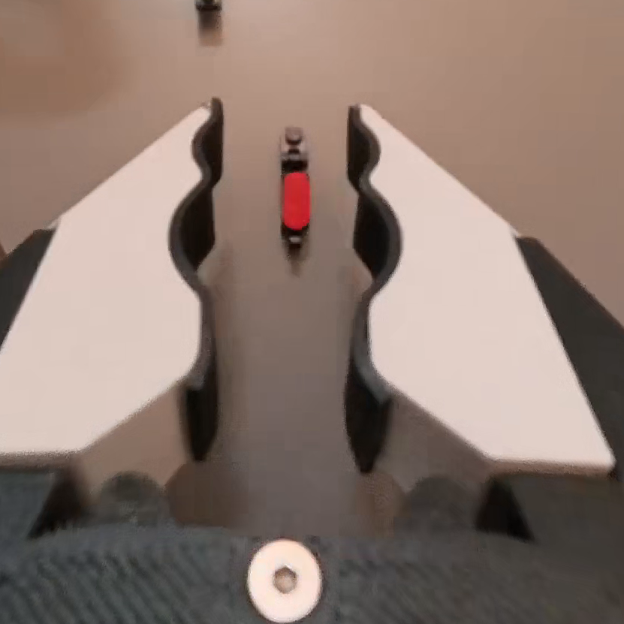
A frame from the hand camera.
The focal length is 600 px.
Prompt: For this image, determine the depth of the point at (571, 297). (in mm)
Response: In camera coordinates, the point at (571, 297) has a depth of 86 mm.

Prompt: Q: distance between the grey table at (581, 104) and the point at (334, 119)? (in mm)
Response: The segment joining the grey table at (581, 104) and the point at (334, 119) has a length of 81 mm.

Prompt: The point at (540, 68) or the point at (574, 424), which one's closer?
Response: In this photo, of the point at (574, 424) and the point at (540, 68), the one closer to the camera is the point at (574, 424).

